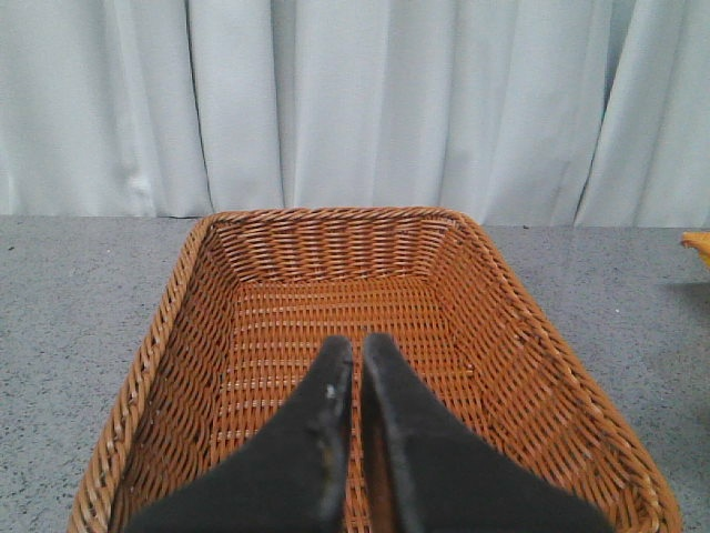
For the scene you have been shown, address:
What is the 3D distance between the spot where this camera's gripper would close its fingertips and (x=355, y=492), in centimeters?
20.7

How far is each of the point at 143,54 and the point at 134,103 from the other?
0.053 m

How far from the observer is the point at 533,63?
1.833 feet

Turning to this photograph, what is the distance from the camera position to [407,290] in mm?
479

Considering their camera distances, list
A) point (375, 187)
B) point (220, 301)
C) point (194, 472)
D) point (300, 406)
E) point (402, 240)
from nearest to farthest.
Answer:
point (300, 406) < point (194, 472) < point (220, 301) < point (402, 240) < point (375, 187)

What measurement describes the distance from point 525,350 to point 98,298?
36.1 cm

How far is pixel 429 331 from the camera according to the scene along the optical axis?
42.5 cm

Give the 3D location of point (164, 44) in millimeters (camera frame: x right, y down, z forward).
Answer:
(-190, -198, 547)

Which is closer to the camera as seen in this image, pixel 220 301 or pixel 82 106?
pixel 220 301

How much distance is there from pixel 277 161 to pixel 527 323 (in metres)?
0.362

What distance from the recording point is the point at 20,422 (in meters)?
0.347

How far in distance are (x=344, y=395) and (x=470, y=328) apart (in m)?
0.331

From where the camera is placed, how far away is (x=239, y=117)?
58.3cm

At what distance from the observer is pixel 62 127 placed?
1.951 ft

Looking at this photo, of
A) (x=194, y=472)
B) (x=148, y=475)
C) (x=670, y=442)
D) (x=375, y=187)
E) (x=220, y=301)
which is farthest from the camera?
(x=375, y=187)

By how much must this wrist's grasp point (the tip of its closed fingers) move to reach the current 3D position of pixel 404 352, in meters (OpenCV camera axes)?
(0.036, 0.046, 0.282)

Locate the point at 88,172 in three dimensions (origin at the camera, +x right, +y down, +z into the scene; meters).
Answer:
(-0.301, -0.081, 0.619)

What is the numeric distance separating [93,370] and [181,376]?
112 millimetres

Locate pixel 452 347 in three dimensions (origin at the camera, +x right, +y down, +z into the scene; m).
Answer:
(0.072, 0.077, 0.409)

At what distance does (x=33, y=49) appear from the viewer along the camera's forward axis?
0.558 metres

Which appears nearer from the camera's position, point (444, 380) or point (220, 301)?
point (444, 380)

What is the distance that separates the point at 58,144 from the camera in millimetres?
604

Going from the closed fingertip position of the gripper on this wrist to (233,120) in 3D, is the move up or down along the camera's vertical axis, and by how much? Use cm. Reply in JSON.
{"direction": "up", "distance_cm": 16.5}

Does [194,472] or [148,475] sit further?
[194,472]

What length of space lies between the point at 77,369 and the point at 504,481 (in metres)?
0.403

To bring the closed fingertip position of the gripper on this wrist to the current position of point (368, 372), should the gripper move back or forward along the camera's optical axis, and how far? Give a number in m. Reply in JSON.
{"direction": "back", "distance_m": 0.023}

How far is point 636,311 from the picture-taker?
49.5cm
